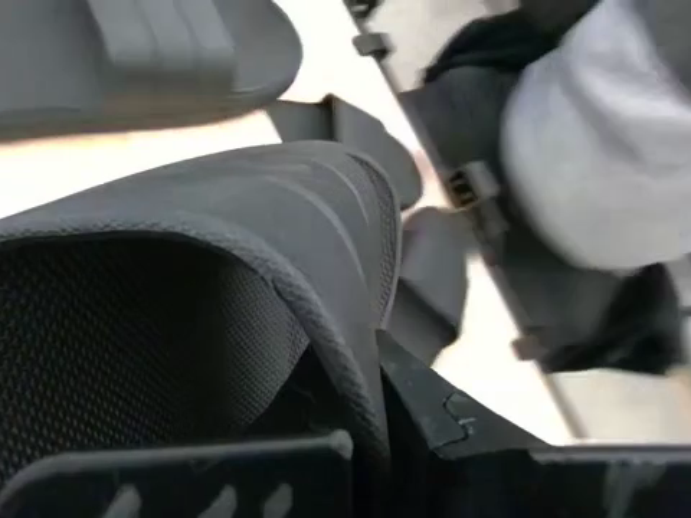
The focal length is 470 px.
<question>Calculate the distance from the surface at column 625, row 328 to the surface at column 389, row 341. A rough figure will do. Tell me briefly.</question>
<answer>Roughly 1067 millimetres.</answer>
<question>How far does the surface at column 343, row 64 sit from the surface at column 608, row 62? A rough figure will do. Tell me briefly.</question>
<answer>That's roughly 467 millimetres.</answer>
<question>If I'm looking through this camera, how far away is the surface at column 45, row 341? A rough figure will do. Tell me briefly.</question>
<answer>Roughly 108 millimetres.</answer>
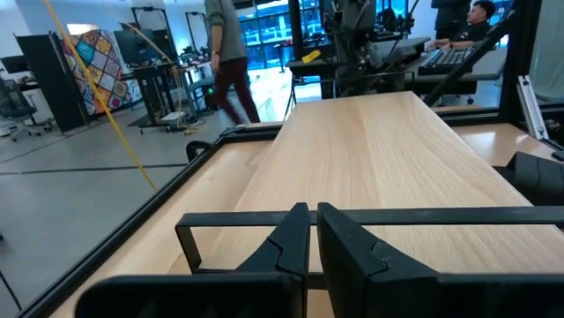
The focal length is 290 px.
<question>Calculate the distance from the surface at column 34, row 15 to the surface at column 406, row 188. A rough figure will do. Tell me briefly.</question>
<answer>Roughly 6683 millimetres.</answer>
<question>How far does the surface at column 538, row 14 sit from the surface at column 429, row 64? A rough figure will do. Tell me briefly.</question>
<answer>That's roughly 389 millimetres.</answer>
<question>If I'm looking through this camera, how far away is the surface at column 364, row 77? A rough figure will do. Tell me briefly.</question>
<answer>Roughly 565 millimetres.</answer>
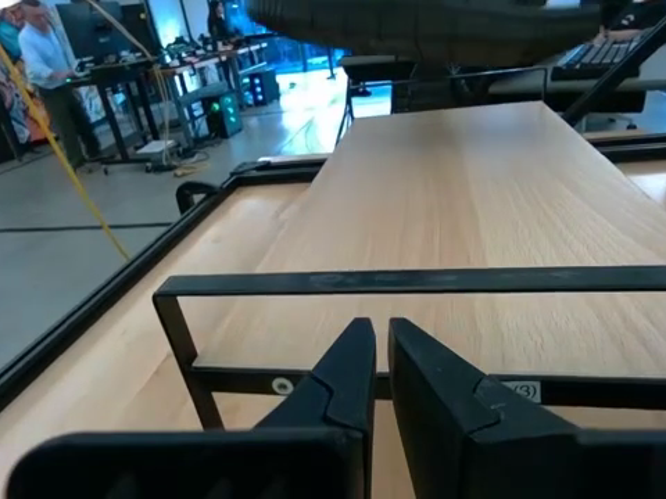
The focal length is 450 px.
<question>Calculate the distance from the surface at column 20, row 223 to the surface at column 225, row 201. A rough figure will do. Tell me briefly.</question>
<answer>Roughly 3547 millimetres.</answer>
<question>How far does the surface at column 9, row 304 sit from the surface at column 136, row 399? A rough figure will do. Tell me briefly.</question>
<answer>That's roughly 2562 millimetres.</answer>
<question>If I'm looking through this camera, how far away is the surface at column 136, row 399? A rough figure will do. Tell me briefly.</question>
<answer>Roughly 359 millimetres.</answer>
